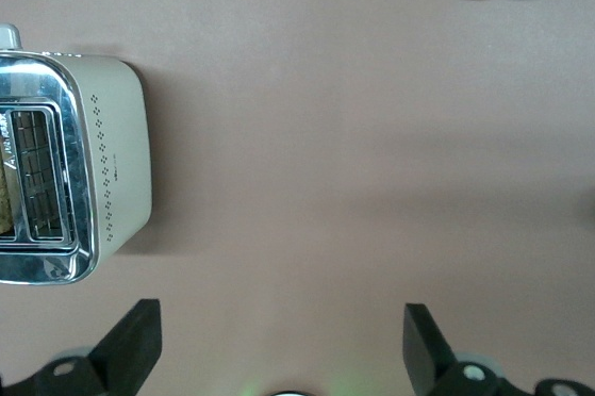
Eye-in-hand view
For a student exercise: find the displacement, in the gripper frame, from the fingertips to the toaster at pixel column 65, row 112.
23.6 cm to the left, 9.8 cm up and 25.8 cm forward to reach the toaster.
